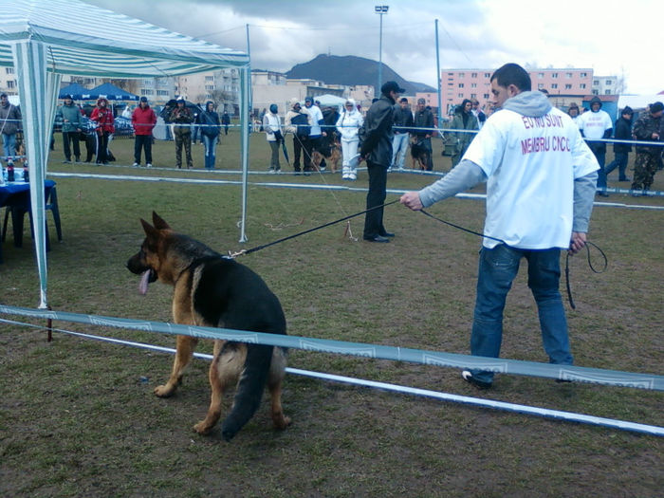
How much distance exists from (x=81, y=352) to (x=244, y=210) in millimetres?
3891

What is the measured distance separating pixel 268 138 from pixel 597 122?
8.79 m

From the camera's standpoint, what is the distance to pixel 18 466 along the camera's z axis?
9.54 ft

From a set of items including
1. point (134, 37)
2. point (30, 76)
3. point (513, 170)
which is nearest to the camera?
point (513, 170)

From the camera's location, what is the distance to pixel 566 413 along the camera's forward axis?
3494mm

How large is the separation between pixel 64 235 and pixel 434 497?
23.9ft

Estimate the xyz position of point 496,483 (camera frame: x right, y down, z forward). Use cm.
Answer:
(86, 122, 286)

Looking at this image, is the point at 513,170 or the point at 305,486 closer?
the point at 305,486

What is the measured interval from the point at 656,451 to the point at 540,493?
871 millimetres

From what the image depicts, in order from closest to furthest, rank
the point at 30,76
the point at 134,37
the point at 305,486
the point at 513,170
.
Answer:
the point at 305,486 < the point at 513,170 < the point at 30,76 < the point at 134,37

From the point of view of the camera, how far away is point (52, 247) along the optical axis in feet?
24.7

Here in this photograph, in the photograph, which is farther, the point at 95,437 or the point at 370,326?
the point at 370,326

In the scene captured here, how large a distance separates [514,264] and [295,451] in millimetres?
1831

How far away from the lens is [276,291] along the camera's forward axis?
19.2ft

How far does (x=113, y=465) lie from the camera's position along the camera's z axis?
295cm

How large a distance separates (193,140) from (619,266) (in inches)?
958

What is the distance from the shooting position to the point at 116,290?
5.83 meters

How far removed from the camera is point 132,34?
6332 millimetres

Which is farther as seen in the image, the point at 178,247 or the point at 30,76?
the point at 30,76

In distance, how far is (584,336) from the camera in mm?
4816

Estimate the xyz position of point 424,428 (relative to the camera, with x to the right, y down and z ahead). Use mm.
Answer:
(567, 1099, 3367)

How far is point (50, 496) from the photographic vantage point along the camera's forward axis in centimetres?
268

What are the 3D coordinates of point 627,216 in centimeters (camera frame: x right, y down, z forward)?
(565, -62, 1050)
